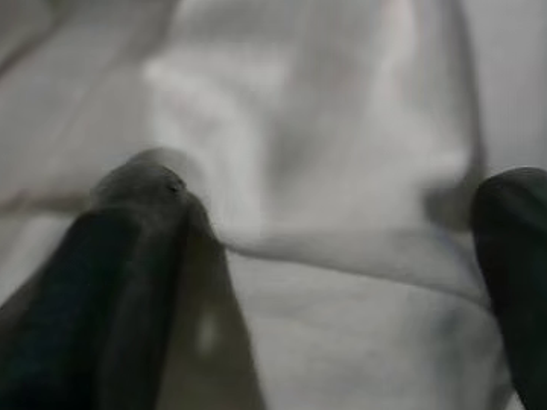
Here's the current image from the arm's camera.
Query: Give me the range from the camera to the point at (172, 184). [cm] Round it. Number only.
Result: 9
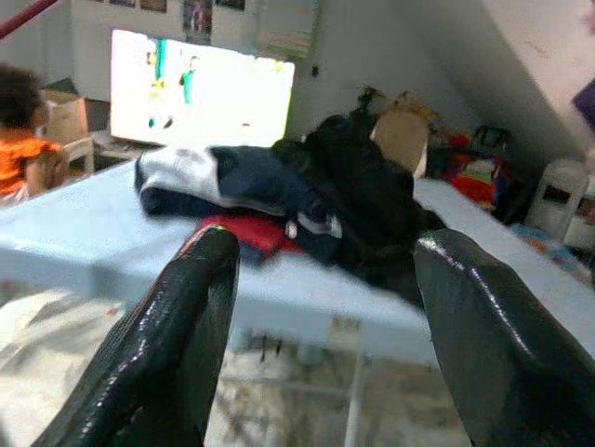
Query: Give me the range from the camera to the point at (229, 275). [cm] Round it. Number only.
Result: 8
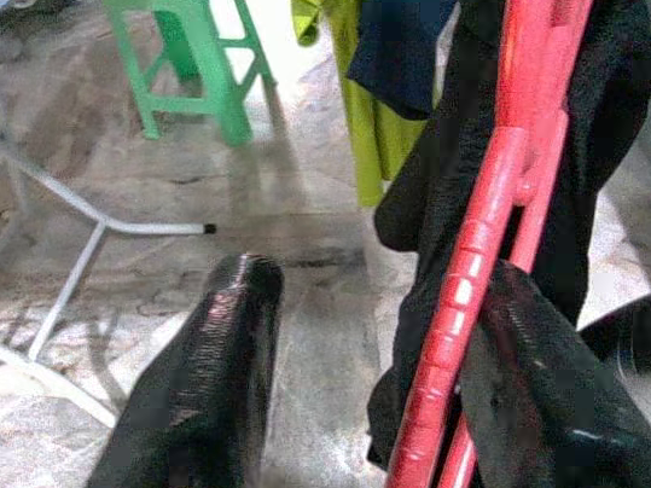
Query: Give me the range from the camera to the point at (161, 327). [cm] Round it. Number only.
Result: 100
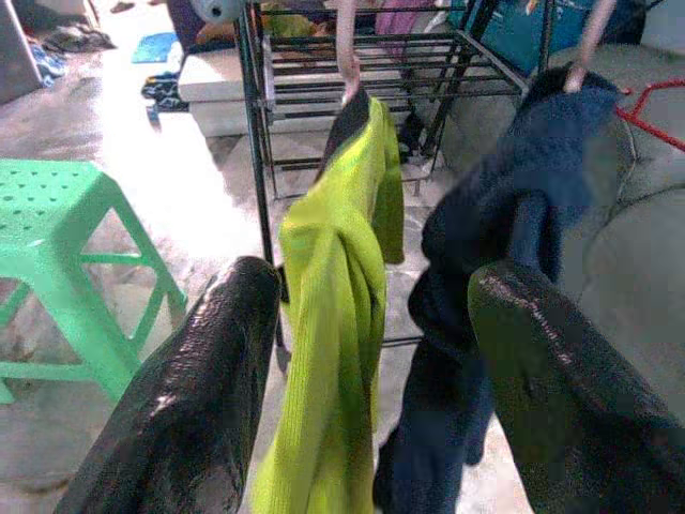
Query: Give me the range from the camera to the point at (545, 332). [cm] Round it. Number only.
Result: 7
